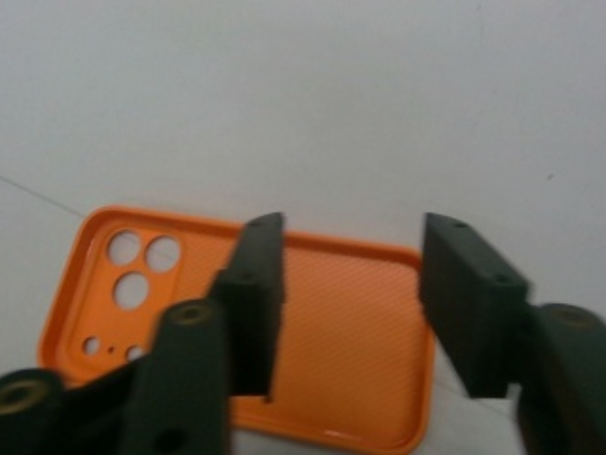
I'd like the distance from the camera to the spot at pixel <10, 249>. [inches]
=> 8 in or so.
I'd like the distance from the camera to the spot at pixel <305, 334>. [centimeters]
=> Close to 16 cm.
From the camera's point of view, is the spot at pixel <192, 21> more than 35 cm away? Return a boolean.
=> false
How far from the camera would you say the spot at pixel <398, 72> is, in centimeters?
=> I'd estimate 19 cm.
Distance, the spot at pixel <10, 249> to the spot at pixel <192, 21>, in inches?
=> Best guess: 6 in.
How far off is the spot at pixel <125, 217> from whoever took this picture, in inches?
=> Depth: 7 in.
